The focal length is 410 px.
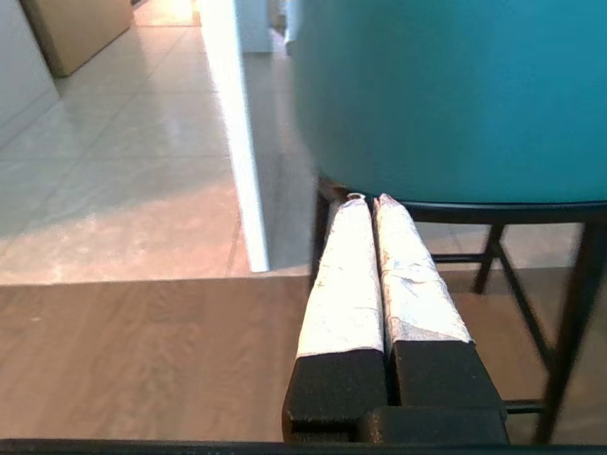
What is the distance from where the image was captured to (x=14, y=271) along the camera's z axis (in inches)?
42.18

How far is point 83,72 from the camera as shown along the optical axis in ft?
6.921

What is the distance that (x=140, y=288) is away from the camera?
1014 mm

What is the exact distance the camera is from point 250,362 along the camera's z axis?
84.2cm

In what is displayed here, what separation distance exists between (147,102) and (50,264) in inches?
39.45

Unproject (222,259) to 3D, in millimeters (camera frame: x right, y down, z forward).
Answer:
(-209, 84, 1092)

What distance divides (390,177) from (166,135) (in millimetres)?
1462

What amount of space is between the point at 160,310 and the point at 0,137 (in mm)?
1064

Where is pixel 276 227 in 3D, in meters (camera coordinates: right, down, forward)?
(-0.073, 0.001, 1.161)

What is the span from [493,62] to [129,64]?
232.6 centimetres

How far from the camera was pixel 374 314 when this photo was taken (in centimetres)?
8.5

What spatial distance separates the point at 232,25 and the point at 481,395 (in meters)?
0.716

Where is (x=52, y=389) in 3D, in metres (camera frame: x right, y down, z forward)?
(-0.490, 0.318, 0.830)

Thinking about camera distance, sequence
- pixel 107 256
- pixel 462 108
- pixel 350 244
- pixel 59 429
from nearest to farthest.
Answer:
pixel 350 244 < pixel 462 108 < pixel 59 429 < pixel 107 256

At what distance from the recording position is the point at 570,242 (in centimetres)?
106.7

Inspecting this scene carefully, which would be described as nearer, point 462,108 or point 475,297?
point 462,108

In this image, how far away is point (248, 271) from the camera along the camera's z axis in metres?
1.054

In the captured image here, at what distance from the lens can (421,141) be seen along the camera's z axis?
29.5cm

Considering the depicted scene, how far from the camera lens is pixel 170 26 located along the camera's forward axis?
2.692 meters

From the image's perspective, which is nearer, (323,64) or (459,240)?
(323,64)

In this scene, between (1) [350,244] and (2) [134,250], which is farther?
(2) [134,250]

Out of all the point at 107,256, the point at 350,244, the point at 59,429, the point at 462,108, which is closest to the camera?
the point at 350,244

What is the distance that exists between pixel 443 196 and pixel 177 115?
5.310 ft
